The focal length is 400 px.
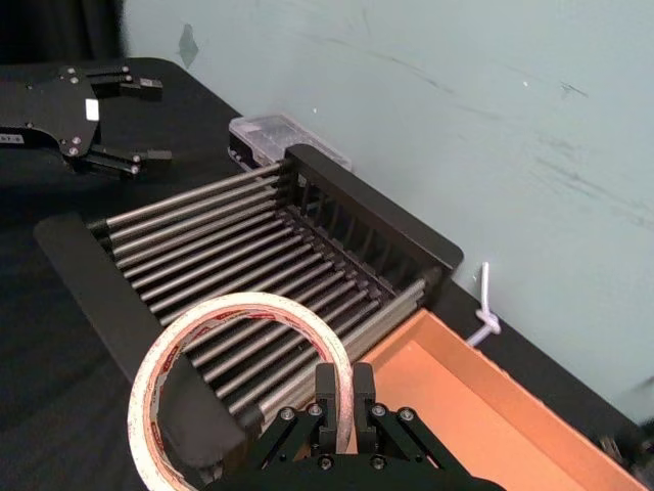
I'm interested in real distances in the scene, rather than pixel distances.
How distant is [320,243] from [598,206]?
25.4cm

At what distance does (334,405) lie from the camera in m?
0.156

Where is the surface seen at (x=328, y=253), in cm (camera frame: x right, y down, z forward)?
(-0.1, 0.2, 42.3)

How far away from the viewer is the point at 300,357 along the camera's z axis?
330 mm

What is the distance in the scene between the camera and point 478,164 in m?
0.389

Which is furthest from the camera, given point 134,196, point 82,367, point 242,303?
point 134,196

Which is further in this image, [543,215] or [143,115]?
[143,115]

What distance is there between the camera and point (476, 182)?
1.308 feet

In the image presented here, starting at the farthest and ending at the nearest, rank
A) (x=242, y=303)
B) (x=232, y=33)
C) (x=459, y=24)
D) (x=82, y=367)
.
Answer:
1. (x=232, y=33)
2. (x=459, y=24)
3. (x=82, y=367)
4. (x=242, y=303)

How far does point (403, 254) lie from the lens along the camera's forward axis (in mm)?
365

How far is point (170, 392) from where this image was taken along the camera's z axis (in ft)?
0.697

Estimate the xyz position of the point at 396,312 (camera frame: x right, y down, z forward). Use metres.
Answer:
(0.053, 0.048, 0.315)

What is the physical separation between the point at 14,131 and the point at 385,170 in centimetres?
34.8

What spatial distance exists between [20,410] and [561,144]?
0.452 metres

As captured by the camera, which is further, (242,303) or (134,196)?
(134,196)

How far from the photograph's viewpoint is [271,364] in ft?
1.071

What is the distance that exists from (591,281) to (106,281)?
0.390 meters

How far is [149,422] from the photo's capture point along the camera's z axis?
0.167 meters

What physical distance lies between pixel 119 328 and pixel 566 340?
39.3 centimetres

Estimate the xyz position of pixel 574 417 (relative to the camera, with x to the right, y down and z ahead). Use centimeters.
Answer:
(21.7, 14.7, 35.2)

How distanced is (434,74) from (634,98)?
0.166 m

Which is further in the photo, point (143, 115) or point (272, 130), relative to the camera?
point (143, 115)

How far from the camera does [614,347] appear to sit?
1.192 ft
